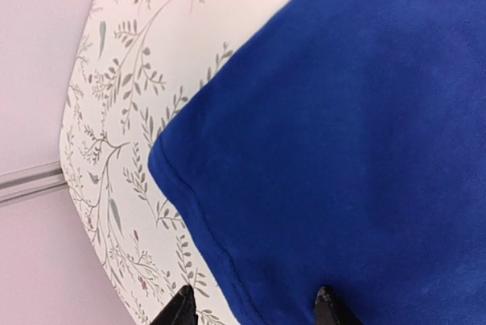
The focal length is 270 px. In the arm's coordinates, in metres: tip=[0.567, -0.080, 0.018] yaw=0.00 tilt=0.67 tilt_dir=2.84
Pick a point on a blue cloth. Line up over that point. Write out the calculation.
Blue cloth: at (386, 130)
Where the gripper would land: (277, 280)
Offset right in the picture ~ 0.034 m
Offset up in the picture ~ 0.064 m
Picture right, in the arm's axes = (cos(yaw), sin(yaw)) = (cos(0.00), sin(0.00)) = (1.000, 0.000)
Picture up, in the arm's axes = (-sin(yaw), cos(yaw)) = (0.000, 1.000)
Move = offset right * picture right + offset up * picture up = 0.034 * (1.000, 0.000) + 0.064 * (0.000, 1.000) = (0.034, 0.064) m
Goal = tip + move = (0.567, -0.080) + (0.034, 0.064) = (0.601, -0.016) m
Distance to move = sqrt(0.034**2 + 0.064**2) = 0.072 m
Lined up before the move (within 0.02 m)? 0.072 >= 0.02, so no
